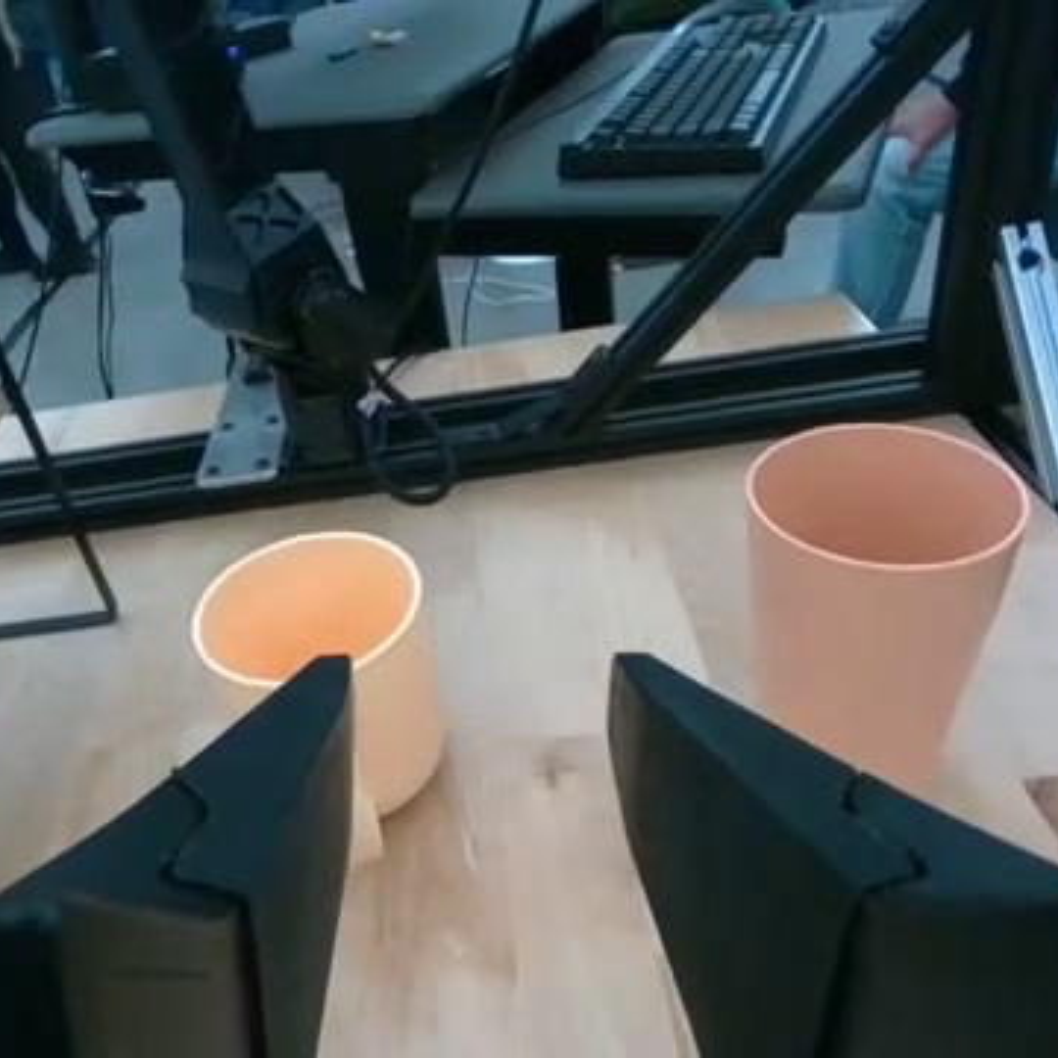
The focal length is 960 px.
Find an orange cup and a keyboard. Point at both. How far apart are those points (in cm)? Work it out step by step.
Orange cup: pixel (891, 509), depth ≈ 31.4 cm
Keyboard: pixel (689, 119), depth ≈ 73.6 cm
Offset across the image ≈ 32.3 cm
Depth offset = 73.6 - 31.4 = 42.2 cm
Distance = √(offset across the image² + depth offset²) = √(32.3² + 42.2²) = 53.1 cm
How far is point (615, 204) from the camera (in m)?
0.717
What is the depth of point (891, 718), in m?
0.295
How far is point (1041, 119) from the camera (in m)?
0.438
